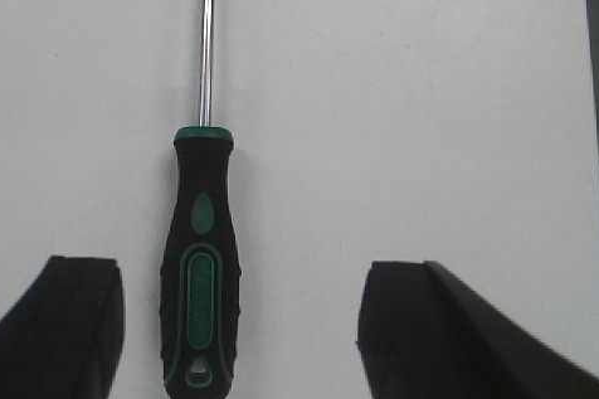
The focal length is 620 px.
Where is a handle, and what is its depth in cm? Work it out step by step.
Location: (200, 272)
Opposite edges: (162, 266), (239, 269)
Span in pixels = √((239 − 162)² + (269 − 266)²) = 77 px
Real span ≈ 3.2 cm
Depth = focal length × real span ÷ span in pixels = 620 × 3.2 ÷ 77 = 25.8 cm
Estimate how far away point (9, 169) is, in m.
0.27
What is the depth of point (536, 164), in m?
0.28
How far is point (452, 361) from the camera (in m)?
0.09
